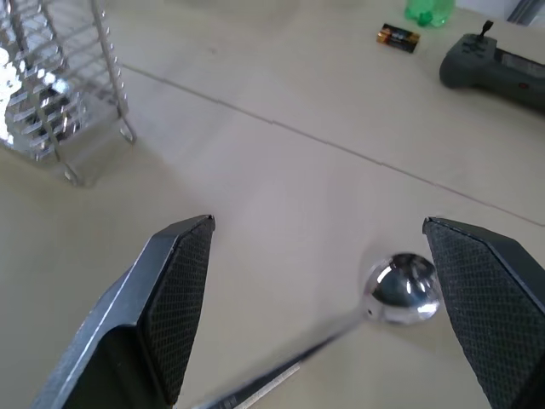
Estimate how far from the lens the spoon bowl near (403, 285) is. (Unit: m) 0.224m
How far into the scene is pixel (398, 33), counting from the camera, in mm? 429mm
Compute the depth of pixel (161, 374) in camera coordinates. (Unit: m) 0.062m
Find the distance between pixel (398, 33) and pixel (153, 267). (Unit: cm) 47.1cm
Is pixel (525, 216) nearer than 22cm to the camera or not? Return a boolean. false
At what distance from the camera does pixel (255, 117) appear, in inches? 12.5in
